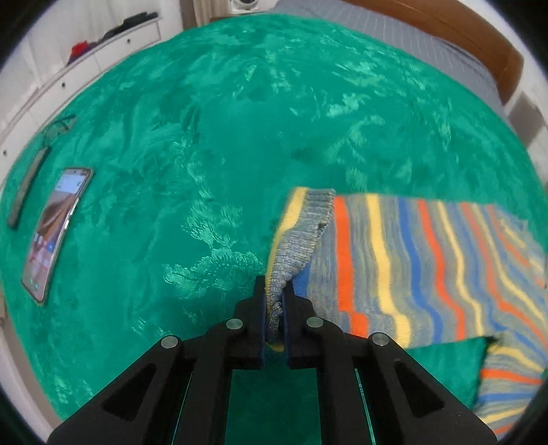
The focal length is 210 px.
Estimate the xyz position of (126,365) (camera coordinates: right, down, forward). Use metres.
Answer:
(-0.089, 0.086, 0.084)

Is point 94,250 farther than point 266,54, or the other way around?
point 266,54

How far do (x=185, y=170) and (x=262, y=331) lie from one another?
0.124 metres

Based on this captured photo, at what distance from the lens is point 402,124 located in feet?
0.609

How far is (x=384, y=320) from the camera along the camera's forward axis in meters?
0.101

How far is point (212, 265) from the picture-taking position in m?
0.116

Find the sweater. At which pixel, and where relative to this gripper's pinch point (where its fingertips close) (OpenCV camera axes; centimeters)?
(428, 267), offset (11.2, -0.5, -1.4)

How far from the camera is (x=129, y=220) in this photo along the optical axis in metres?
0.126

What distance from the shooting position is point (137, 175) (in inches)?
5.59

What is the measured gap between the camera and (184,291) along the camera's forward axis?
0.109 meters

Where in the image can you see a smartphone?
(55, 233)

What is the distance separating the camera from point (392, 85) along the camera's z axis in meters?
0.239

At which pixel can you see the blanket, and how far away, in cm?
[206,137], 15.9 cm

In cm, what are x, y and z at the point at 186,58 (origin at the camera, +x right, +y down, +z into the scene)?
(-14.4, -28.4, 24.8)

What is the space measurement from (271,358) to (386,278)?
84mm

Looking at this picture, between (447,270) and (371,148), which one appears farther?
(371,148)

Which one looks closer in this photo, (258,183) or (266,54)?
(258,183)

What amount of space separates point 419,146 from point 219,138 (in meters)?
0.201

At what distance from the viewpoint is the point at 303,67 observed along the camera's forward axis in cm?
23.1

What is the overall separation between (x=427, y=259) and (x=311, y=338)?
0.360 ft
